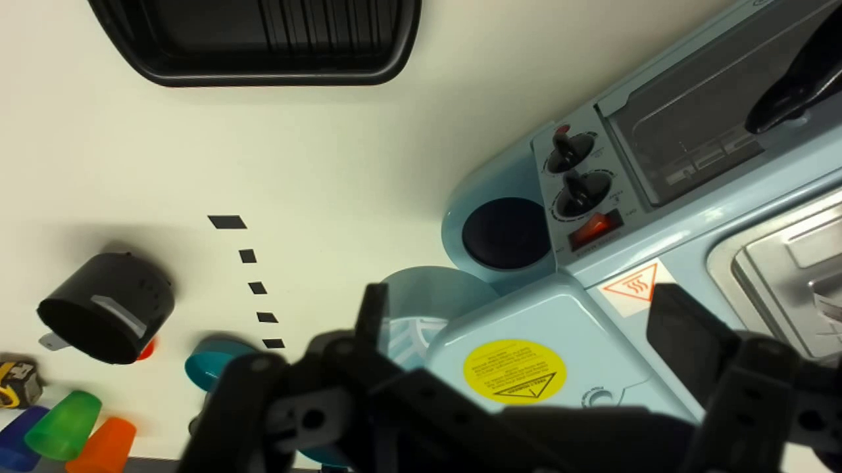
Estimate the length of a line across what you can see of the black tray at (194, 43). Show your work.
Physical size ≈ 24.3 cm
Opposite edges: (114, 43), (412, 43)
Size in pixels = 412 - 114 = 298 px
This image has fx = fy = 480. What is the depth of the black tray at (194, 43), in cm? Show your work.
Distance = focal length · physical size / size in pixels = 480 · 24.3 / 298 = 39.1 cm
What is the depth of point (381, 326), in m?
0.132
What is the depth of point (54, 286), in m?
0.612
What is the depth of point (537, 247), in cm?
45.9
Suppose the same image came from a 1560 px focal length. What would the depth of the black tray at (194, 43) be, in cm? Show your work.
Distance = focal length · physical size / size in pixels = 1560 · 24.3 / 298 = 127.2 cm
